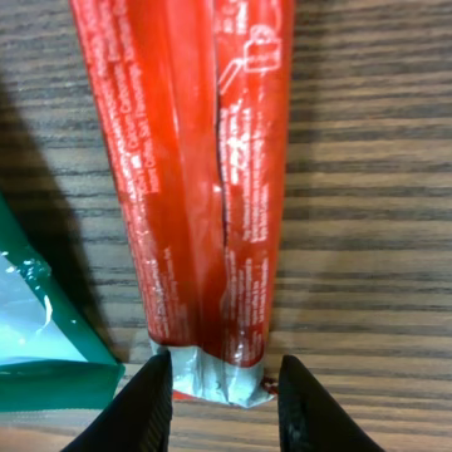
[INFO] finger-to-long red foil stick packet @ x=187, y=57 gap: 7.0 centimetres
